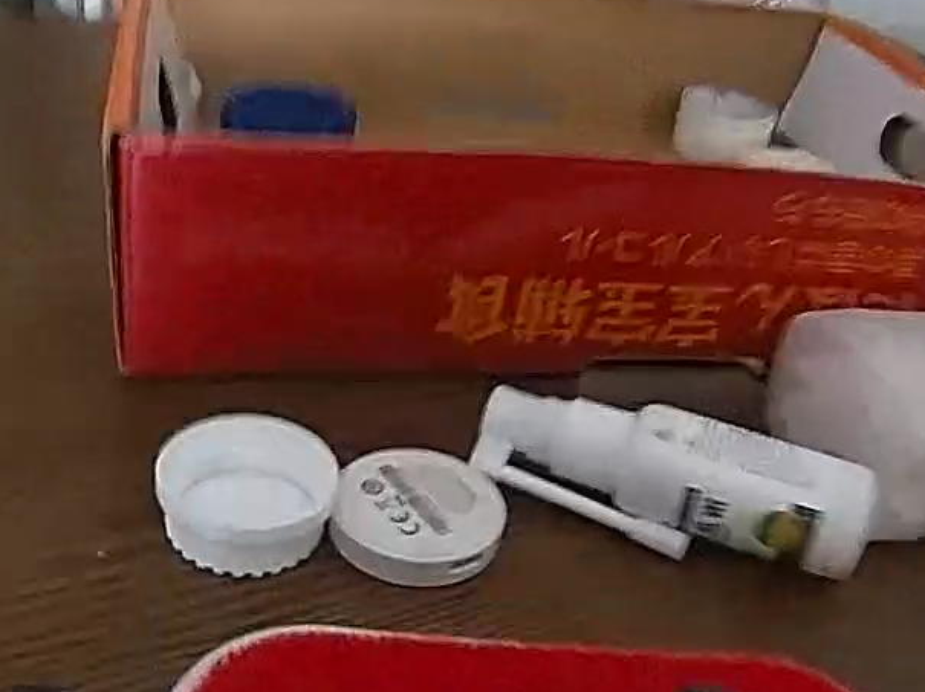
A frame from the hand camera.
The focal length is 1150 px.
Query: Given the location of the white cap at pixel [246, 497], what camera-frame translation (left/right, up/down, forward/back) would bring the round white disc at pixel [419, 515] to it?
A. 3.8 cm to the right; 0.5 cm up; 0.8 cm back B. 3.8 cm to the left; 0.5 cm up; 0.8 cm back
Result: B.
Query: From the viewpoint of the camera, is the white spray bottle to the right or left of the white cap at pixel [246, 497]?
A. right B. left
Result: A.
Query: which direction does the white cap at pixel [246, 497] need to be dragged to reach the red cardboard box at pixel [595, 275], right or left?
A. right B. left
Result: A.
Query: In terms of width, is the round white disc smaller than 8.2 cm?
A. Yes B. No
Result: A.
Query: Given a 2 cm finger opening, is the white cap at pixel [246, 497] too wide?
A. No B. Yes
Result: B.
